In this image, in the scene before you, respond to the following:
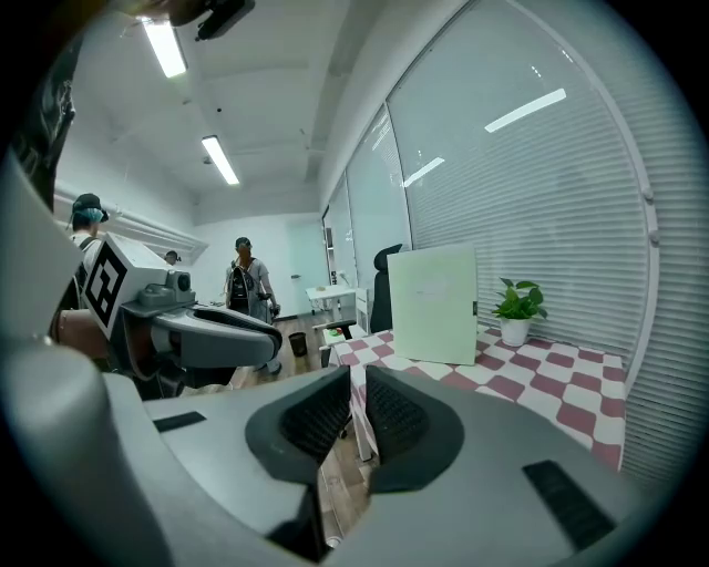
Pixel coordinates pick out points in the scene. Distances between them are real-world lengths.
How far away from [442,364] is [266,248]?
3952 millimetres

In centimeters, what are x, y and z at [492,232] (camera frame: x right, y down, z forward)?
(56.1, -21.2, 56.4)

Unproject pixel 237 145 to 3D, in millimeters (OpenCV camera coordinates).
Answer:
(-2037, -2369, 2026)

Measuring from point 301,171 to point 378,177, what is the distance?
3025mm

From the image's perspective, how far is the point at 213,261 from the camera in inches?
124.36

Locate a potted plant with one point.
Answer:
(516, 306)

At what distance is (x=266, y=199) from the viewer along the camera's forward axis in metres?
3.433

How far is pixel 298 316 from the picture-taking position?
146.44 inches

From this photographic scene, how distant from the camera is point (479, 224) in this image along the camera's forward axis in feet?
2.014

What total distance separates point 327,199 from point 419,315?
3.131 meters

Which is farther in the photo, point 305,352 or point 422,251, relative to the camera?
point 305,352

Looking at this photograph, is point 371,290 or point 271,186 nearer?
point 371,290

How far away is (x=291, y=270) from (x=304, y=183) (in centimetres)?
217.7

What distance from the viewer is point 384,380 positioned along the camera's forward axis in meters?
0.085

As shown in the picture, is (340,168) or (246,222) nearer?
(340,168)

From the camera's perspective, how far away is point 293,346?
78.67 inches

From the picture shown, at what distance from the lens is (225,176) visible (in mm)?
2092

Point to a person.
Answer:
(249, 280)

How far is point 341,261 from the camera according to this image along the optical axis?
266.6 centimetres
